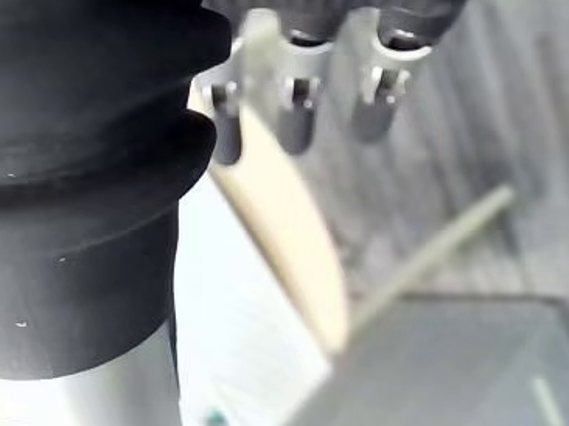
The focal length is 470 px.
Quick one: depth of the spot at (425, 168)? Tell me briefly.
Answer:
Around 865 mm.
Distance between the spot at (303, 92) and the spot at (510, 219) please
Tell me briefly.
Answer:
Roughly 721 mm in a straight line.
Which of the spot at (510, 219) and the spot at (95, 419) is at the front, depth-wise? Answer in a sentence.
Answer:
The spot at (95, 419) is the nearer one.
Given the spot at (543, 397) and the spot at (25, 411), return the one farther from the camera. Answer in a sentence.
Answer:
It would be the spot at (543, 397).
